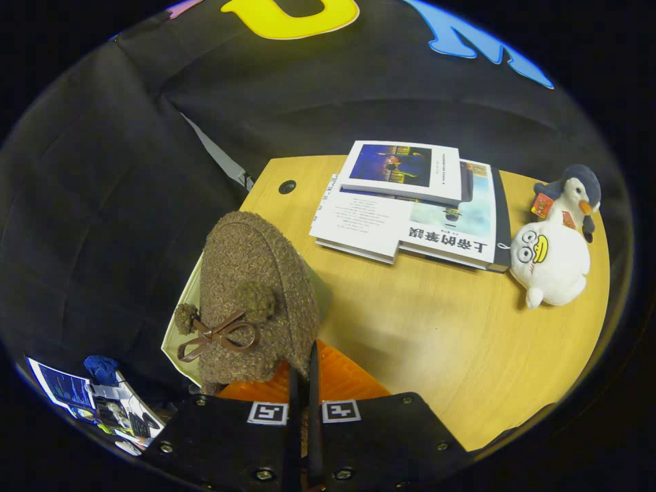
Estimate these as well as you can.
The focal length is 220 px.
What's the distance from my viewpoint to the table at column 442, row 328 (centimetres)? 32.9 cm
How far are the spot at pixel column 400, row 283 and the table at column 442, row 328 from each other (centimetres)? 12.6 cm
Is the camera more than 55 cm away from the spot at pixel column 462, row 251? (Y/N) N
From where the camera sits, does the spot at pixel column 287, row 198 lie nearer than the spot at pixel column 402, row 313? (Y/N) N
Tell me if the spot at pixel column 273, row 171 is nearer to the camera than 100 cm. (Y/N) Y
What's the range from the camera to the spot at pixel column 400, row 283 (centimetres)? 39.6 cm
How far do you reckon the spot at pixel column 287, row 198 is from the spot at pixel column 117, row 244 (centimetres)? 69.2 cm
